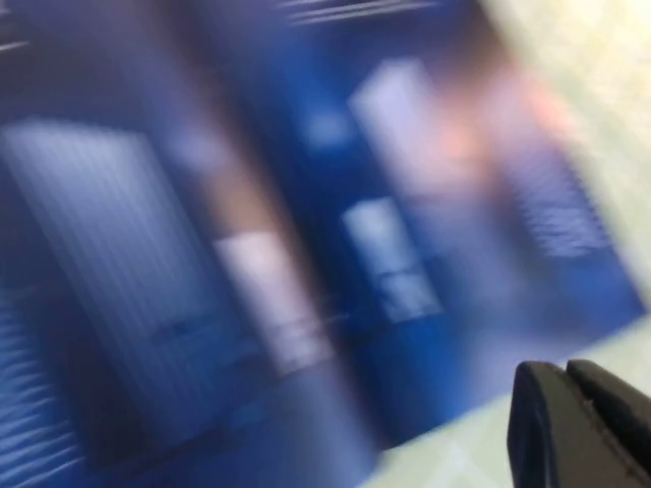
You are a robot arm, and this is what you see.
the spot at (633, 57) z distance from camera	0.46 m
depth to the spot at (581, 143)	0.42 m
the spot at (581, 143) / the spot at (500, 35) distance	0.09 m
